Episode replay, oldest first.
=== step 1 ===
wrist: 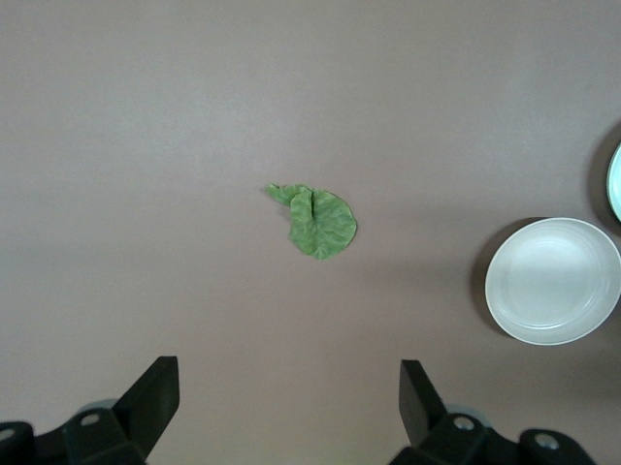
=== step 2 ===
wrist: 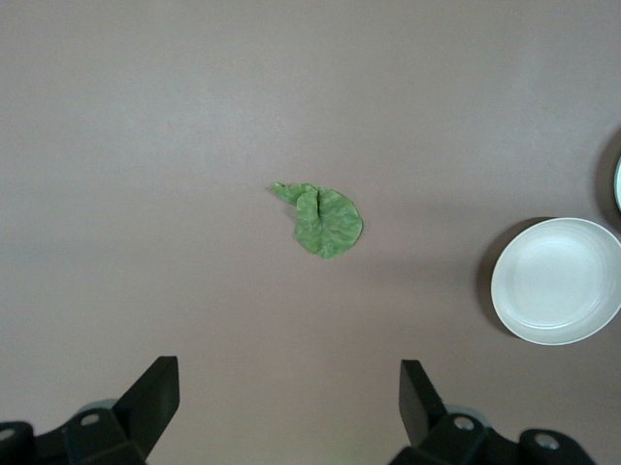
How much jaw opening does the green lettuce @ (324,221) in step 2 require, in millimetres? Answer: 92
